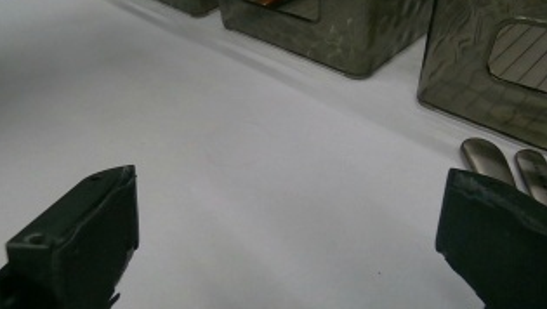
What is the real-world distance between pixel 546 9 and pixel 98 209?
0.185 meters

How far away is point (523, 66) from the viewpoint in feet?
0.792

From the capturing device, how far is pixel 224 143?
0.223m

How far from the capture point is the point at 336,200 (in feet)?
0.609

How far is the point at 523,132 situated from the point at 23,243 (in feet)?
0.704

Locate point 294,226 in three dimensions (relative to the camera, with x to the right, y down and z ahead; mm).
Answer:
(10, 34, 177)

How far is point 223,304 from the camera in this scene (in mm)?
154

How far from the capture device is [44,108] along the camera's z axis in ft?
0.892

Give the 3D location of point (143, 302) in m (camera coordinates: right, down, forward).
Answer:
(-0.056, 0.064, 0.157)

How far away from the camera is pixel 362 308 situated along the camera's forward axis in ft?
0.485

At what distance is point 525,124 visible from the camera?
7.53 inches

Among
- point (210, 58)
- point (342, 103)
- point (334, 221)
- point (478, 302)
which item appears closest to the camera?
point (478, 302)

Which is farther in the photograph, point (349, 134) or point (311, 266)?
point (349, 134)

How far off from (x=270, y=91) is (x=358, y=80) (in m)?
0.058

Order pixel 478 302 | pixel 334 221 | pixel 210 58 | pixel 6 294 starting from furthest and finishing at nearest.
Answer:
pixel 210 58 > pixel 334 221 > pixel 478 302 > pixel 6 294

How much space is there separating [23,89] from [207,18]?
0.556ft

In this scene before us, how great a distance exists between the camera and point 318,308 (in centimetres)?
14.9

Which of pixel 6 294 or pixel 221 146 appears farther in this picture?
pixel 221 146

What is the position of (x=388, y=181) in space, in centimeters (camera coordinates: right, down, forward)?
(5.6, 1.3, 19.0)

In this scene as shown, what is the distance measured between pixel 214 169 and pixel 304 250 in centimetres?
7.1

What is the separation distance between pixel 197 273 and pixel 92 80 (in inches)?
7.99

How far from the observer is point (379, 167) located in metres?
0.198

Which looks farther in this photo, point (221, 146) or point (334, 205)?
point (221, 146)
